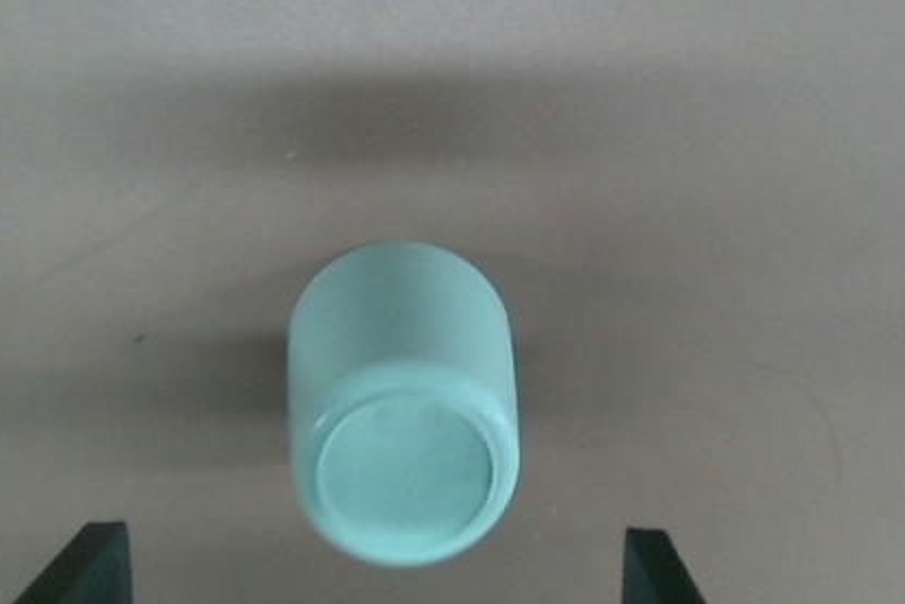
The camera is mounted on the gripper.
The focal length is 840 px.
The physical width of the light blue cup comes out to 5.7 cm.
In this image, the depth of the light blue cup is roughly 21.0 cm.
